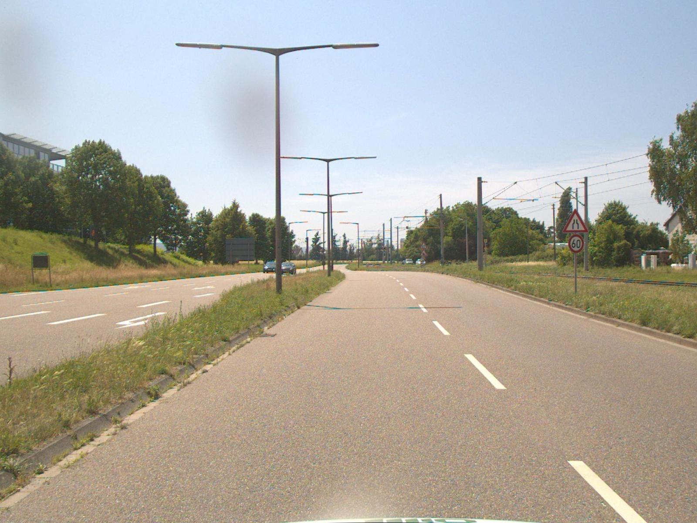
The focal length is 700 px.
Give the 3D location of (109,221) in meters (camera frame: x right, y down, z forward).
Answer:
(-23.08, -3.69, 69.13)

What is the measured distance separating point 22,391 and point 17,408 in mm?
756

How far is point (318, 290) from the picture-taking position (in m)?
30.9

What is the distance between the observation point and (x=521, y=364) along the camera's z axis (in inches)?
388

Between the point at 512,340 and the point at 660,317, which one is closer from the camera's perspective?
the point at 512,340

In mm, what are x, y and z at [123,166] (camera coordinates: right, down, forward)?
(-22093, -8923, 70338)

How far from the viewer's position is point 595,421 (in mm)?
6551

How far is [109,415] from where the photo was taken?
665cm

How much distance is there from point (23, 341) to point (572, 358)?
9.66 m

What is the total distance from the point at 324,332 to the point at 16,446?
943 cm

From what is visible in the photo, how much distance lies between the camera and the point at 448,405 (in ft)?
23.9

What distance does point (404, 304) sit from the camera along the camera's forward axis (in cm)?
2230

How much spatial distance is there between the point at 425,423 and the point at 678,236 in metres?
63.1

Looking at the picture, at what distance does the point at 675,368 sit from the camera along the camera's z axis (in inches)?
377

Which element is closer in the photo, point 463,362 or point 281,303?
point 463,362

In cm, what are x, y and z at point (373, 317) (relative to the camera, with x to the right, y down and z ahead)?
(64, 135, 1793)

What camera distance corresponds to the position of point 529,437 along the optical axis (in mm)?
5935

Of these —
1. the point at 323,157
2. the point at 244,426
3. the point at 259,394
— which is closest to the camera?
the point at 244,426

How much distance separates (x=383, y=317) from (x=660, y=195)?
145 feet

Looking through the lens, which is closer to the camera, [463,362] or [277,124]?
[463,362]

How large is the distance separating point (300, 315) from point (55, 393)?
12.1 meters

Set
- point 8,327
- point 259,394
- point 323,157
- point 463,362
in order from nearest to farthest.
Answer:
point 259,394 < point 463,362 < point 8,327 < point 323,157

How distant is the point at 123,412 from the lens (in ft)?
22.9
